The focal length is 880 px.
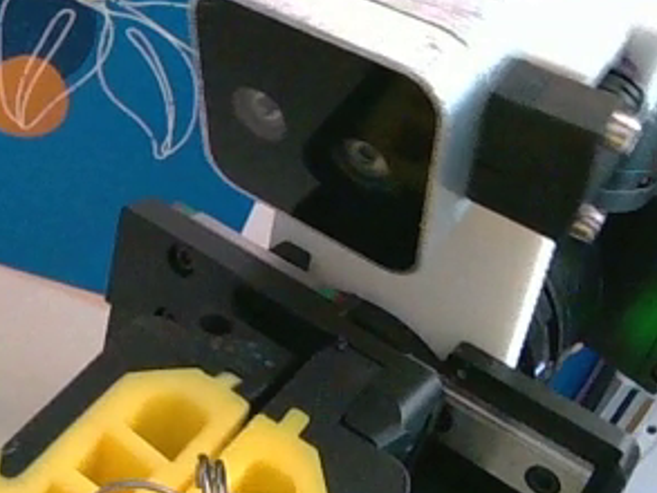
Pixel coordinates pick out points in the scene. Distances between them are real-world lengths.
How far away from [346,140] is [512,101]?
0.91 inches

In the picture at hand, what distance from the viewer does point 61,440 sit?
5.20 inches

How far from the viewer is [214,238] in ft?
0.550

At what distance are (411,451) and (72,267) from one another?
1.825 feet

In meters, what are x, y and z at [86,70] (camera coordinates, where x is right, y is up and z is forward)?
(-0.170, 0.124, 0.603)

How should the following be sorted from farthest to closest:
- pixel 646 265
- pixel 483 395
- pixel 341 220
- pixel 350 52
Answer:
pixel 646 265 > pixel 483 395 > pixel 341 220 > pixel 350 52

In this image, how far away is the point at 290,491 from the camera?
5.17 inches

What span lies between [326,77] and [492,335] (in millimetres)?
65

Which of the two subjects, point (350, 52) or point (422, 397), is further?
point (422, 397)

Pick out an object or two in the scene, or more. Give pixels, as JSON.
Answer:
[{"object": "thin steel ring", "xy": [211, 482]}]

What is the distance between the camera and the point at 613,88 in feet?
0.412

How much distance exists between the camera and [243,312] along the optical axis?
162 millimetres

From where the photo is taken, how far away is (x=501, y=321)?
0.160 metres

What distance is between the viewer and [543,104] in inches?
4.58

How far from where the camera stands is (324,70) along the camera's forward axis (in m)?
0.118

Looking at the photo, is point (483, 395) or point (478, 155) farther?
point (483, 395)

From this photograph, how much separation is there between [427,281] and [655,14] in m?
0.058

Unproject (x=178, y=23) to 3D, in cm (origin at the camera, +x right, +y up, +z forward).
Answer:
(-10.5, 15.6, 60.5)
